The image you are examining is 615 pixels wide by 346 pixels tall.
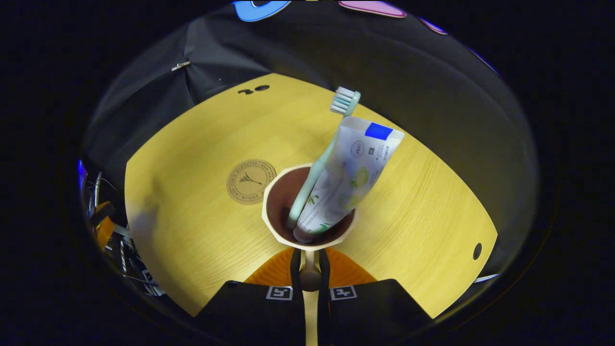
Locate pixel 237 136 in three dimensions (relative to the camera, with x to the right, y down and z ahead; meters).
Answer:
(-0.160, -0.104, 0.314)

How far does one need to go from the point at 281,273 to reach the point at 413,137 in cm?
39.2

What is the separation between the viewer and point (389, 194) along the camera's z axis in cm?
22.9

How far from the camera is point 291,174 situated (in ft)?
0.447

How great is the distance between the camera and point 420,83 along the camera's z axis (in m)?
0.172

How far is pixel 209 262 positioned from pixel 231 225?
0.088 meters

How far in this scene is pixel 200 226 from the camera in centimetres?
20.9

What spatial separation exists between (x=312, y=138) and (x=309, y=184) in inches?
8.07

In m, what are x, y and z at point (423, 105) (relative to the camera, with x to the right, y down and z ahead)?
(0.226, -0.160, 0.209)

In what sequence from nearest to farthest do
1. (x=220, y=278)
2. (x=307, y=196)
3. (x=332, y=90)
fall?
(x=307, y=196)
(x=220, y=278)
(x=332, y=90)

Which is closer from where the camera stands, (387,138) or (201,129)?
(387,138)

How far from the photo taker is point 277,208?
132mm

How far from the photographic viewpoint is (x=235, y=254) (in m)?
0.187

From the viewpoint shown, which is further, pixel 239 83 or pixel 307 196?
pixel 239 83

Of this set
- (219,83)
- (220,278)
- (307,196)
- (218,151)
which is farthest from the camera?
(219,83)

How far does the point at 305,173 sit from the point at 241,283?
11.2cm

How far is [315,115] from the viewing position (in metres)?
0.339

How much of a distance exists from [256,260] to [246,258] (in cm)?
1.6

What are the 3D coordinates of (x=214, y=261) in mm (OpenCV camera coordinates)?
(-150, 152, 178)

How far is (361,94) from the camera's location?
0.321 meters

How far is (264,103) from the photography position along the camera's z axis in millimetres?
382

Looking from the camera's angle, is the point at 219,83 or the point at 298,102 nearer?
the point at 298,102

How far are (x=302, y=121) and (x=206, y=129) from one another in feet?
0.890
